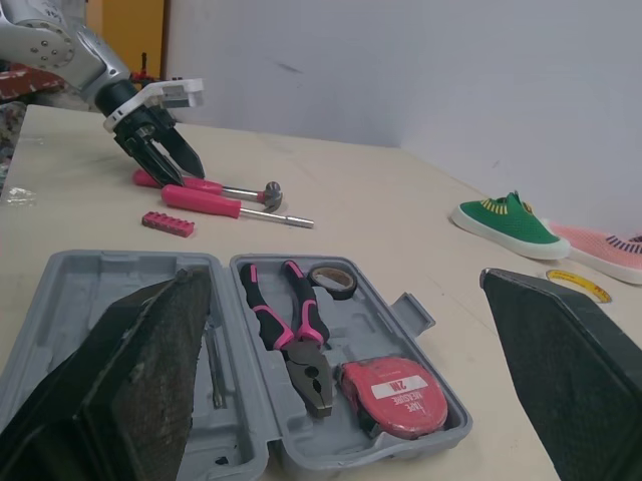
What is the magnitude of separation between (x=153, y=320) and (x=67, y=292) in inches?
9.65

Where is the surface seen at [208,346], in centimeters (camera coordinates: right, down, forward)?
(-7.1, 6.6, 24.8)

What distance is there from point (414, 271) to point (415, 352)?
0.530ft

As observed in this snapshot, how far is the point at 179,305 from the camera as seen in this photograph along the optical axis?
77 mm

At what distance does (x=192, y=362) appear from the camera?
0.084 m

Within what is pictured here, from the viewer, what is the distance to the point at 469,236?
1.881 feet

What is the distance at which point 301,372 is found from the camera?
24.3 cm

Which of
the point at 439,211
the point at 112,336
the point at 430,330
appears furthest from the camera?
the point at 439,211

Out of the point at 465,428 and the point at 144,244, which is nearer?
the point at 465,428

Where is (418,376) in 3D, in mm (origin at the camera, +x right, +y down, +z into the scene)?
(63, 87, 252)

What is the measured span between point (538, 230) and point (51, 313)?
573mm

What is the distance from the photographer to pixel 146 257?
11.84 inches

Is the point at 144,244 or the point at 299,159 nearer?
the point at 144,244

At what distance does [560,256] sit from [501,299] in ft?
1.761

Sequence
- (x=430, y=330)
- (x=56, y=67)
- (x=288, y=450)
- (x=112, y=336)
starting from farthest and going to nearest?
(x=56, y=67) → (x=430, y=330) → (x=288, y=450) → (x=112, y=336)

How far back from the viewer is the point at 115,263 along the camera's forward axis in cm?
29.3

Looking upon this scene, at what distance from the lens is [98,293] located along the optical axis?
27.4 centimetres

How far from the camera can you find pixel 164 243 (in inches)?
14.32

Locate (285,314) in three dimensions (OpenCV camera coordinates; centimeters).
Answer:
(-2.7, 5.5, 29.8)

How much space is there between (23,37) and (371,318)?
414mm

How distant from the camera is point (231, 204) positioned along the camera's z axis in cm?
43.3

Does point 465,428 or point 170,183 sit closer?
point 465,428

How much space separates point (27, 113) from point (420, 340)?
62.6 centimetres
